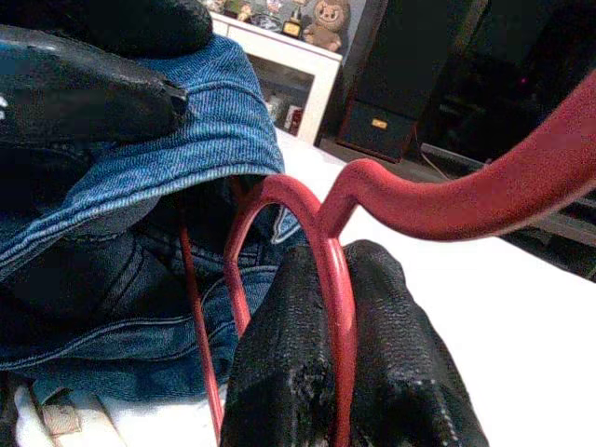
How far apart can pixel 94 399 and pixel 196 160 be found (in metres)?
0.130

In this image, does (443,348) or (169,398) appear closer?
(443,348)

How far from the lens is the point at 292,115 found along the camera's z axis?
1.341 m

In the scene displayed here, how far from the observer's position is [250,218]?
0.129m

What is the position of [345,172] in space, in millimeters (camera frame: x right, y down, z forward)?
(9, -9, 70)

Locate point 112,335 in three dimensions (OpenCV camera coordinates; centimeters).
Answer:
(-8.0, 5.0, 16.0)

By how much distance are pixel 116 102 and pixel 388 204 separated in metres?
0.071

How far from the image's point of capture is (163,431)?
15.6cm

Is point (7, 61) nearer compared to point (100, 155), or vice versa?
point (7, 61)

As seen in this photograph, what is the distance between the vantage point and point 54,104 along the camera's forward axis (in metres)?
0.083

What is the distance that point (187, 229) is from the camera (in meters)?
0.182

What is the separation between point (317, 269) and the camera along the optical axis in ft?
0.246

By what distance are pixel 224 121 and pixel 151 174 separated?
28 mm

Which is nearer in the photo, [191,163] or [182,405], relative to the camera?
[191,163]

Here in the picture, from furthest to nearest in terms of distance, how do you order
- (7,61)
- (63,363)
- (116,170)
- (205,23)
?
1. (63,363)
2. (205,23)
3. (116,170)
4. (7,61)

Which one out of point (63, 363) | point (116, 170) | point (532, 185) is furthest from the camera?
point (63, 363)

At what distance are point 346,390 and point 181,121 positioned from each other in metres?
0.082

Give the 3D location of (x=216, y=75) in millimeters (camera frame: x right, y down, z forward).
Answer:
(-26, -46, 120)

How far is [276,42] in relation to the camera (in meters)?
1.165

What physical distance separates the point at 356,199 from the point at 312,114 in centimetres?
122.8

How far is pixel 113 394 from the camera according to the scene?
16.4 cm

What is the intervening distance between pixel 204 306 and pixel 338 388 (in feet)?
0.423

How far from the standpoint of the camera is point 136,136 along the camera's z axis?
100mm
